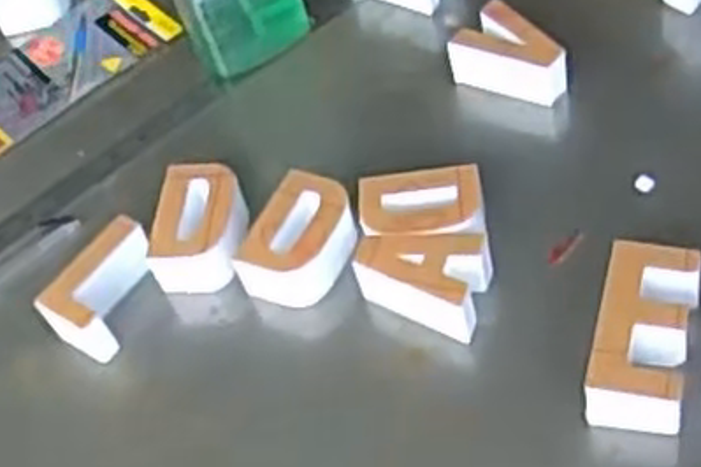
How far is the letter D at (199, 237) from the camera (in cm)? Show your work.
Edge pixels: (199, 163), (199, 295)
Real size ≈ 9.3 cm
Size in the image = 295 − 163 = 132 px
Focal length ≈ 1170 px
Depth = focal length × real size ÷ size in the image = 1170 × 9.3 ÷ 132 = 82.4 cm
